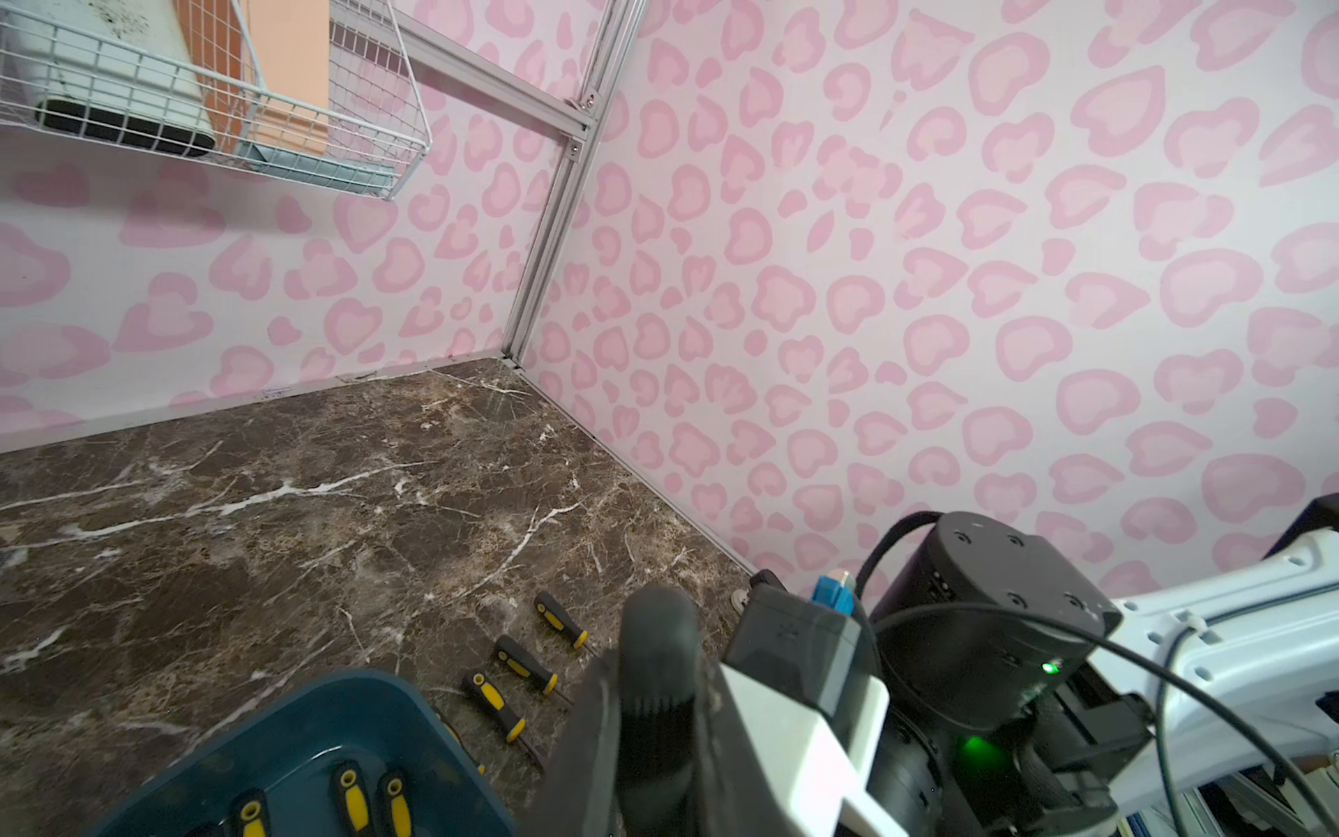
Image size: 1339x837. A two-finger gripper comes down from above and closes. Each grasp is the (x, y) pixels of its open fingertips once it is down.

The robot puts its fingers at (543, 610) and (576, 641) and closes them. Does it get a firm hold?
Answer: No

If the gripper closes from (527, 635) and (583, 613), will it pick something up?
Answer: Yes

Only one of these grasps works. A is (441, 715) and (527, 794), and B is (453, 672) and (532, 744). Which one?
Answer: B

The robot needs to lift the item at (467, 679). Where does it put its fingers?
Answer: [[474, 724], [508, 691]]

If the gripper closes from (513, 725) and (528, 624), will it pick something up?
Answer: No

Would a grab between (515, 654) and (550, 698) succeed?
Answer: No

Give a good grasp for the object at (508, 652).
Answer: [[506, 691], [535, 647]]

